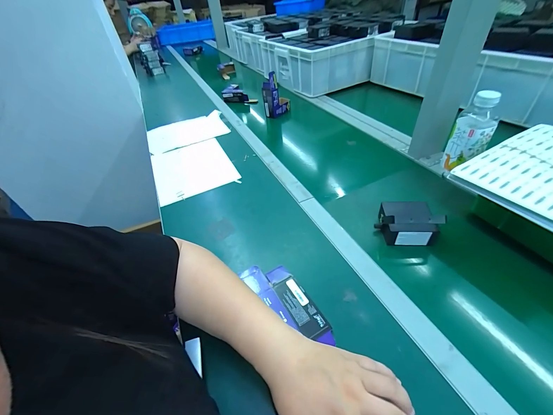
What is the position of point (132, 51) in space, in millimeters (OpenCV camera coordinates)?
(-1122, -1215, 1987)

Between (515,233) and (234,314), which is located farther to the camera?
(515,233)

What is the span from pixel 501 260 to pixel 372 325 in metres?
0.281

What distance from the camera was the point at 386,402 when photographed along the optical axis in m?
0.243

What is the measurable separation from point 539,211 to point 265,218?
1.476 feet

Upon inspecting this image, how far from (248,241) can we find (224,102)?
80.1 centimetres

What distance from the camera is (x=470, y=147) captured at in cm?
53.6

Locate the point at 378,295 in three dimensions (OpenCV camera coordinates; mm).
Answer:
(160, 138, 399)

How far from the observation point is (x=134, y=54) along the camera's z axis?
6.530 feet

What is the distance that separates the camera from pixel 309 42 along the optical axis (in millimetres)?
1122

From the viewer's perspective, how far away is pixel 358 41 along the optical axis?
3.272ft

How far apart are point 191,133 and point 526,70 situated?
3.348 feet

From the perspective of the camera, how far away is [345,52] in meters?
1.007

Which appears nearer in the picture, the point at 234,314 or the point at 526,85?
the point at 234,314

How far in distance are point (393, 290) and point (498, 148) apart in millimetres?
339

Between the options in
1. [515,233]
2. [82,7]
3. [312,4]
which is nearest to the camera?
[515,233]

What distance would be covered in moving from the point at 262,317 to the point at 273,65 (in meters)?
1.213

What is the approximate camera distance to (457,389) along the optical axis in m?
0.307

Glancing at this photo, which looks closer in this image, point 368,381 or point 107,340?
point 107,340

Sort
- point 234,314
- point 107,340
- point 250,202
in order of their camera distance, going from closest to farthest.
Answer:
1. point 107,340
2. point 234,314
3. point 250,202

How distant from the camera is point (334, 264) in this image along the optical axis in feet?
1.505

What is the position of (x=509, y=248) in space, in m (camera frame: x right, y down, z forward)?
(0.419, 0.074, 0.457)

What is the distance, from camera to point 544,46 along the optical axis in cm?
70.6
